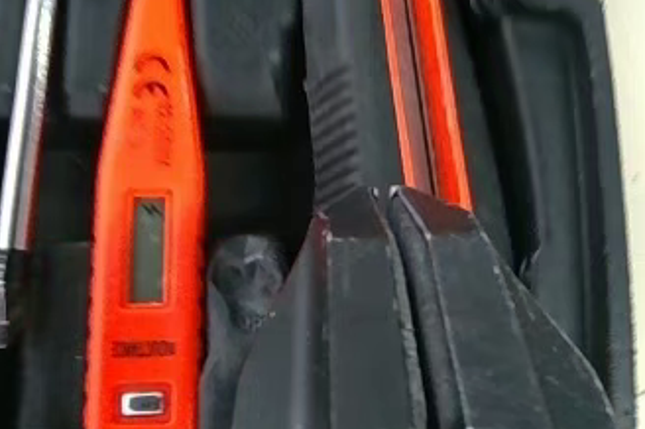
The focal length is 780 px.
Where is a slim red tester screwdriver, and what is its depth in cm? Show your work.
Position in the image: (140, 292)
Opposite edges: (96, 205), (204, 207)
Size in the image = √((204 − 96)² + (207 − 205)²) = 108 px
Physical size ≈ 1.7 cm
Distance from the camera = focal length × physical size ÷ size in the image = 780 × 1.7 ÷ 108 = 12.3 cm
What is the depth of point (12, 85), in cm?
13.0
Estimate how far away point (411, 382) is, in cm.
6.2
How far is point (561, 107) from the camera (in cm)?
13.4
